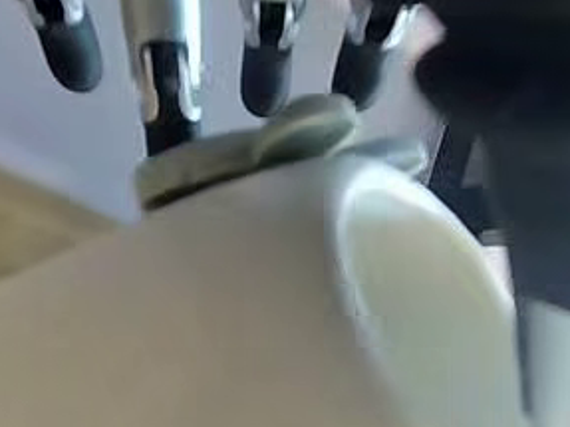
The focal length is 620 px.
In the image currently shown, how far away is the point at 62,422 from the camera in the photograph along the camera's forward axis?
0.088 m

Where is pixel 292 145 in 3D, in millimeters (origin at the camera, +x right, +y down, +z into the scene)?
(1, -11, 115)

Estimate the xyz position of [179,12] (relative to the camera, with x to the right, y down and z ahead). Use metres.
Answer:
(-0.025, -0.046, 0.157)

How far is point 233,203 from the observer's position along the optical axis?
0.096 m

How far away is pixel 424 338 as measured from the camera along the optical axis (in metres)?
0.137

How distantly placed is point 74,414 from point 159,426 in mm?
16

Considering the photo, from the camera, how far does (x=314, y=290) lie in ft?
0.274

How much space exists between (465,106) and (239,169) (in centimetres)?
4.9

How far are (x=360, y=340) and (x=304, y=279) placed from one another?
0.011 metres

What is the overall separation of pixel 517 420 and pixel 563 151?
0.078 meters

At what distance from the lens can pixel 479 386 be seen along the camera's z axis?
0.131m

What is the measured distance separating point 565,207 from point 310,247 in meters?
0.031

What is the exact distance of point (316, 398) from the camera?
0.078m

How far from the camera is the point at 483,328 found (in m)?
0.136

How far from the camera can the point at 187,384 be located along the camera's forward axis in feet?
0.272

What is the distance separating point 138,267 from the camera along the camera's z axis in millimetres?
96

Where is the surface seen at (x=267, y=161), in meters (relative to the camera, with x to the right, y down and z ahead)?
(-0.003, -0.009, 0.114)
